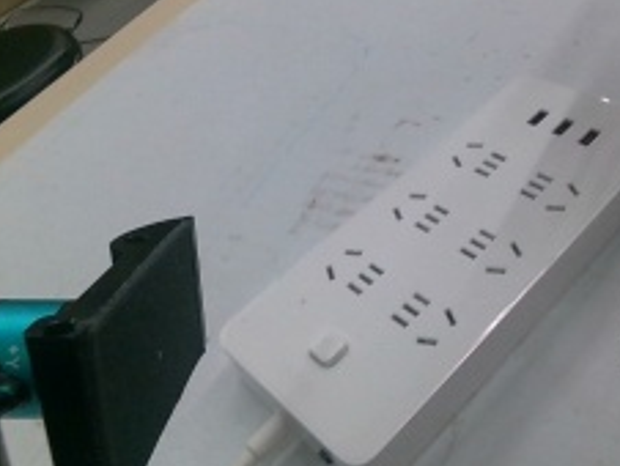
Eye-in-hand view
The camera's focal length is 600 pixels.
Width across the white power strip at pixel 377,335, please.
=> ~9.0 centimeters
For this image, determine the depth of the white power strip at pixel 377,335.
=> ~22.8 centimeters
